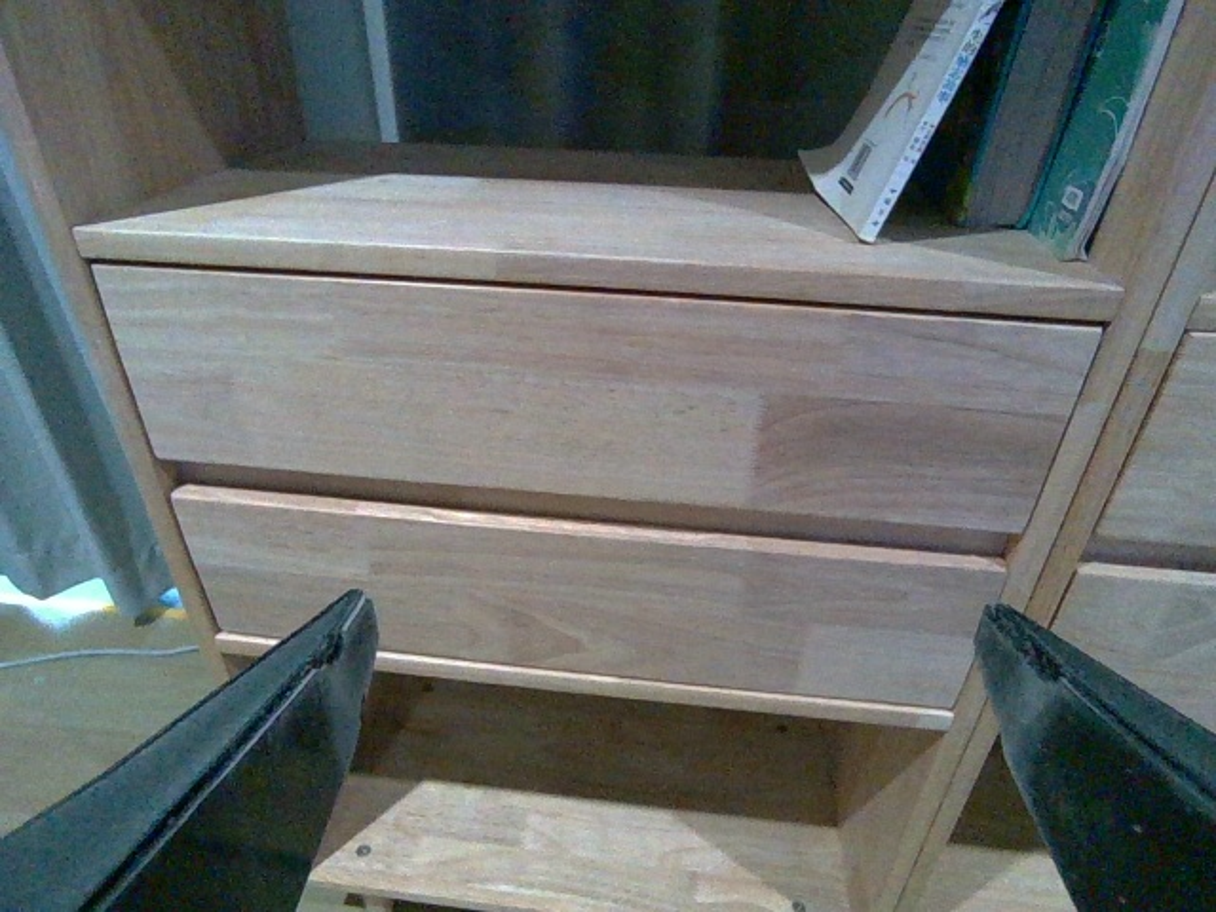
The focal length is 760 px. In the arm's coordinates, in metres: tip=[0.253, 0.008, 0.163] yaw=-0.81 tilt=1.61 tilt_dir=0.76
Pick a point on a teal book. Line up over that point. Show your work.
Teal book: pixel (1102, 114)
Where the gripper would land: (654, 835)
Offset right in the picture ≈ 0.241 m
Offset up in the picture ≈ 0.334 m
Picture right, in the arm's axes = (cos(yaw), sin(yaw)) = (cos(-0.81), sin(-0.81)) = (0.689, -0.724)
Picture up, in the arm's axes = (-sin(yaw), cos(yaw)) = (0.724, 0.689)
Move = offset right * picture right + offset up * picture up = 0.241 * (0.689, -0.724) + 0.334 * (0.724, 0.689) = (0.408, 0.056) m
Goal = tip + move = (0.253, 0.008) + (0.408, 0.056) = (0.661, 0.064) m
Distance to move = sqrt(0.408^2 + 0.056^2) = 0.412 m
Lined up before the move (within 0.02 m)? 0.412 >= 0.02, so no
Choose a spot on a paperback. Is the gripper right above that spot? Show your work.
Paperback: pixel (911, 118)
Where the gripper would land: (654, 835)
Offset right in the picture ≈ 0.153 m
Offset up in the picture ≈ 0.358 m
Picture right, in the arm's axes = (cos(yaw), sin(yaw)) = (cos(-0.81), sin(-0.81)) = (0.689, -0.724)
Picture up, in the arm's axes = (-sin(yaw), cos(yaw)) = (0.724, 0.689)
Move = offset right * picture right + offset up * picture up = 0.153 * (0.689, -0.724) + 0.358 * (0.724, 0.689) = (0.365, 0.136) m
Goal = tip + move = (0.253, 0.008) + (0.365, 0.136) = (0.618, 0.144) m
Distance to move = sqrt(0.365^2 + 0.136^2) = 0.390 m
Lined up (within 0.02 m)? 0.390 >= 0.02, so no
